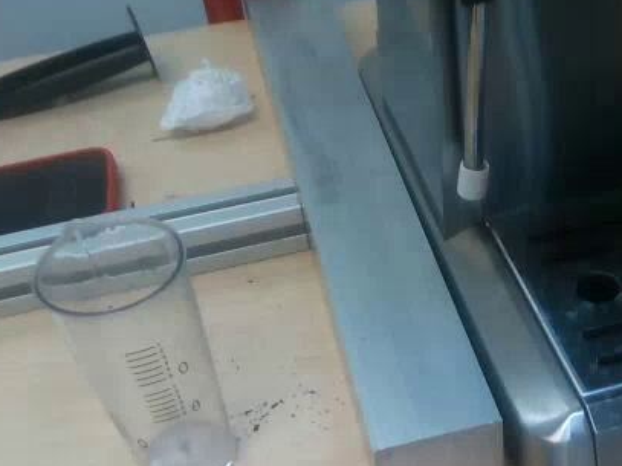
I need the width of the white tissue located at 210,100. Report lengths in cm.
3.5
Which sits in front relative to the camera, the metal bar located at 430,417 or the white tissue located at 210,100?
metal bar
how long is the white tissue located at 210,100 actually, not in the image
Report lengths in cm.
5.4
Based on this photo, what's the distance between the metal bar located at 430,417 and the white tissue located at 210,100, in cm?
32.0
